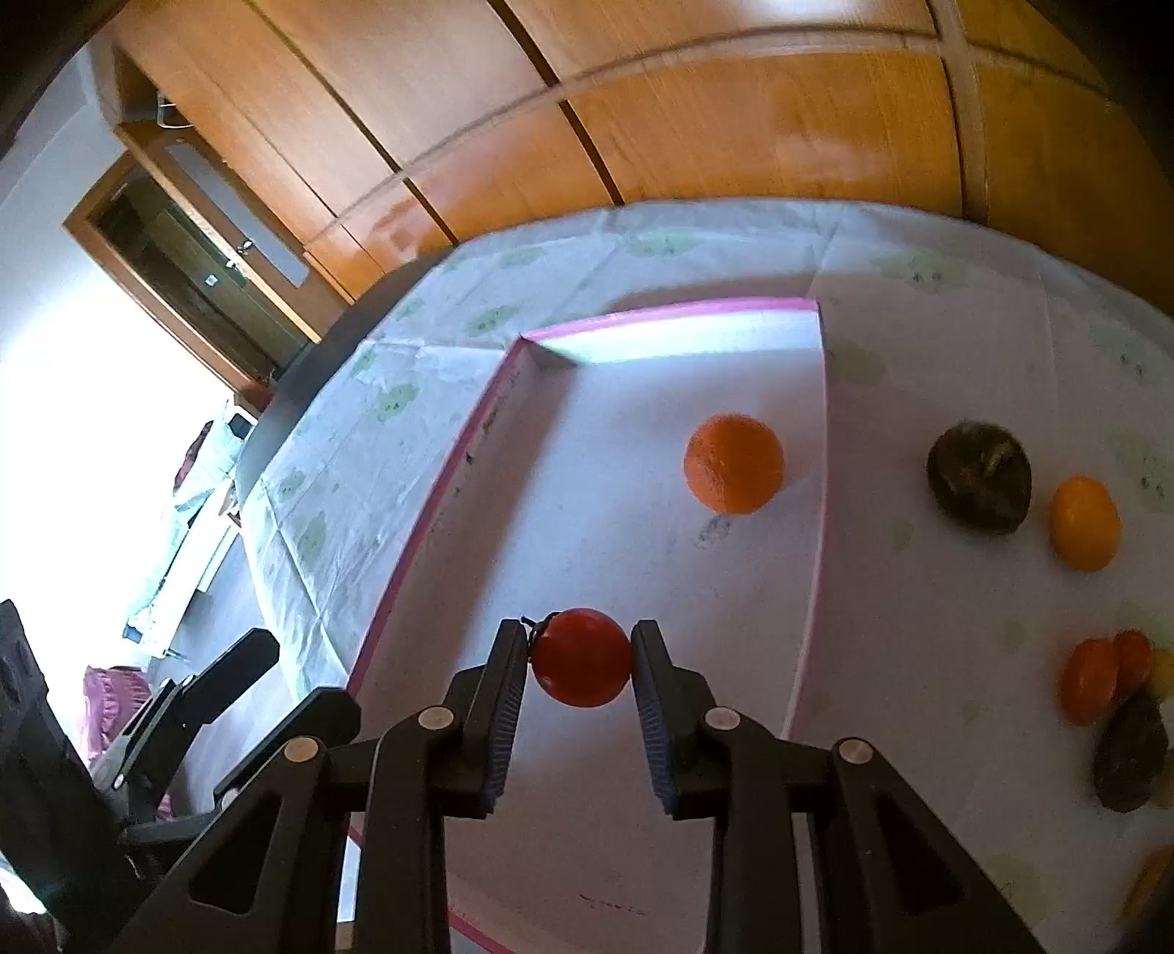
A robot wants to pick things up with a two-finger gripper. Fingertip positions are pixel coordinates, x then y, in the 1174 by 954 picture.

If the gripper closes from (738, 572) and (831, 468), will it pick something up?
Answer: No

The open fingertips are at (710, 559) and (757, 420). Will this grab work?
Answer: Yes

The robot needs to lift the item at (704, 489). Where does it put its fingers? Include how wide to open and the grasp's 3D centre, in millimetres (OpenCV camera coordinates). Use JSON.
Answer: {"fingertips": [[701, 542], [791, 443]], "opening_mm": 56, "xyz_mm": [67, -9, 168]}

